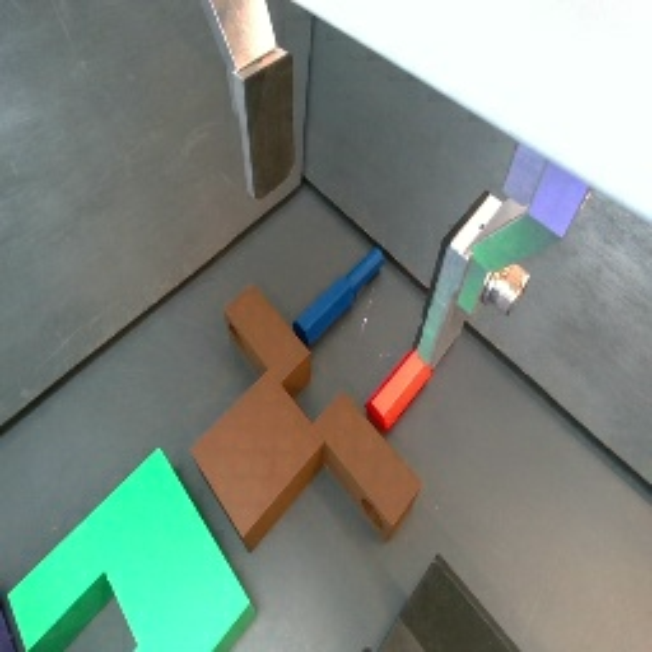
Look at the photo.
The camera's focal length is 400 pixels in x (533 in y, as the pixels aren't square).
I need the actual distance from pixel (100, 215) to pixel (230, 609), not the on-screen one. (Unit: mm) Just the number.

253

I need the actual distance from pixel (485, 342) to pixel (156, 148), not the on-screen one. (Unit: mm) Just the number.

311

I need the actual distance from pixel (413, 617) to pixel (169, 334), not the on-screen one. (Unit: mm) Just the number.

251

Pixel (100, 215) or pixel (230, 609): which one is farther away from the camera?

pixel (100, 215)

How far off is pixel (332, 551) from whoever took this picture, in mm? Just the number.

267

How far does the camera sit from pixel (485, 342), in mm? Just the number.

340

